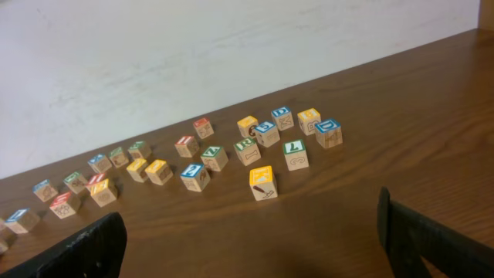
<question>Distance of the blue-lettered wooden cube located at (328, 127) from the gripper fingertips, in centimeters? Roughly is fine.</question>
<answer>31 centimeters</answer>
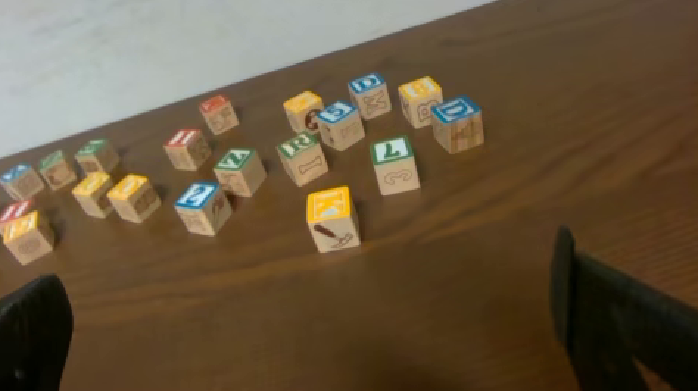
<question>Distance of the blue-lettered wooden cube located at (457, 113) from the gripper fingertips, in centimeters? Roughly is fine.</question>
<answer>31 centimeters</answer>
